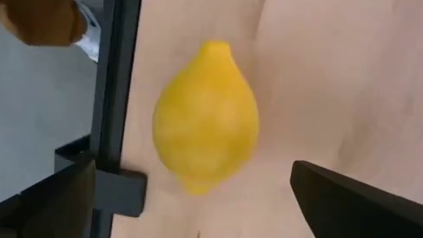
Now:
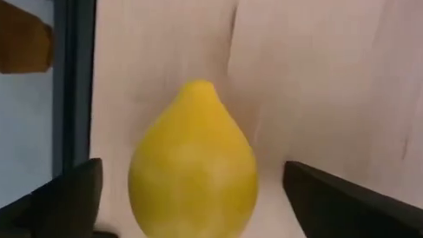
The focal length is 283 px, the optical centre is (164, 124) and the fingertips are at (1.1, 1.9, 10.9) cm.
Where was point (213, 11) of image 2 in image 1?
out of view
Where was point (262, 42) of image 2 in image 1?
[289, 9]
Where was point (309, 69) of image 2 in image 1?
[327, 36]
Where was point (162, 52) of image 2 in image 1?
[201, 15]
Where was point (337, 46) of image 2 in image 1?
[353, 17]
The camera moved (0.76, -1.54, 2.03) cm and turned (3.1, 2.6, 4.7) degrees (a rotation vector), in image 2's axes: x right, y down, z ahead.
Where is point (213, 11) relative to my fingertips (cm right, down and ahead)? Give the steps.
Match in image 1: out of view, so can't triangulate
Depth by eye: about 10.0 cm
Right of the camera = (x - centre x) * depth / focal length = (213 - 164) * 10.0 / 283 = 1.7 cm
Down from the camera = (y - centre y) * depth / focal length = (11 - 124) * 10.0 / 283 = -4.0 cm
Offset = (right, down, depth) - fingertips = (1.7, -4.0, 10.0) - (1.1, 1.9, 10.9) = (0.6, -5.9, -0.9) cm
Is that point where the fingertips would close? no
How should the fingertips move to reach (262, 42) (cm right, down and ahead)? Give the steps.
Match in image 1: (289, 9)
Lens distortion: small
Without the rotation = (289, 9) rotated by (-3.1, -2.6, -4.7) degrees = (263, 19)
Shift in y = 19 - 42 = -23 px
Pixels from centre = 19 - 124 = -105 px
Depth = (focal length * move down - pixels from centre * move ahead) / shift = (283 * (-1.54) - (-105) * 2.03) / (-23) = (-435.82 - (-213.15)) / (-23) = -222.67 / (-23) = 9.7 cm
Right of the camera = (x - centre x) * depth / focal length = (262 - 164) * 9.7 / 283 = 3.4 cm
Down from the camera = (y - centre y) * depth / focal length = (42 - 124) * 9.7 / 283 = -2.8 cm
Offset = (right, down, depth) - fingertips = (3.4, -2.8, 9.7) - (1.1, 1.9, 10.9) = (2.3, -4.7, -1.2) cm
Is that point where the fingertips would close? no
